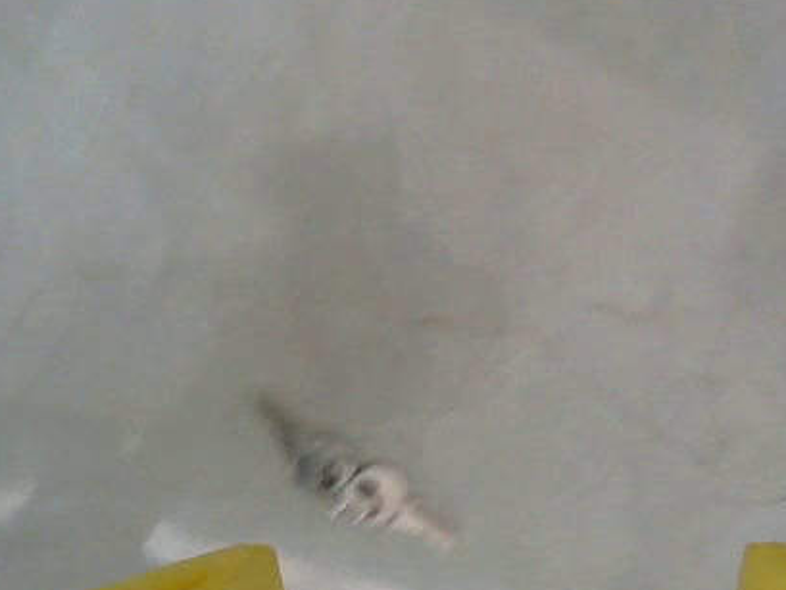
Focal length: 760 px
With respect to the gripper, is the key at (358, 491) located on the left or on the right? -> left
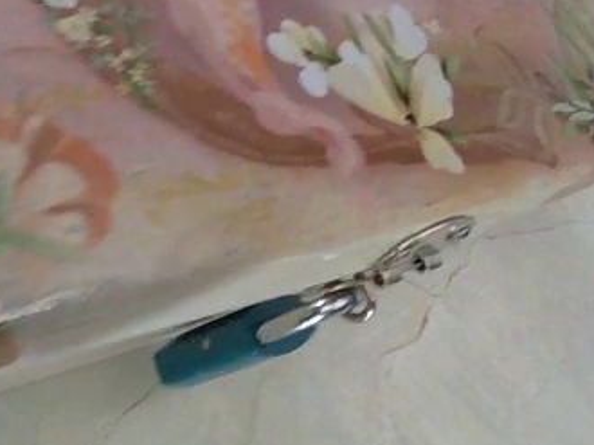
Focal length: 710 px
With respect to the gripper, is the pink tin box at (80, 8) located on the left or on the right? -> left
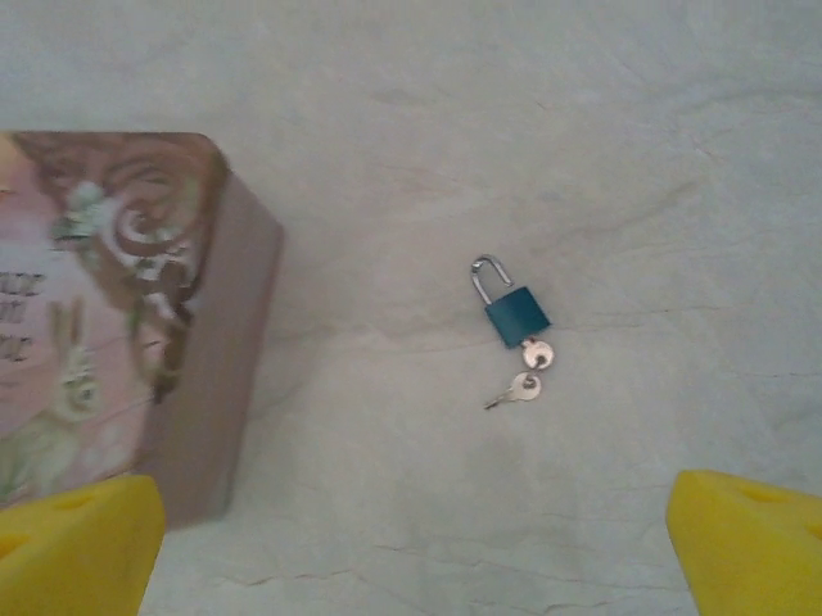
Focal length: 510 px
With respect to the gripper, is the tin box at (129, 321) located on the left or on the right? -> left
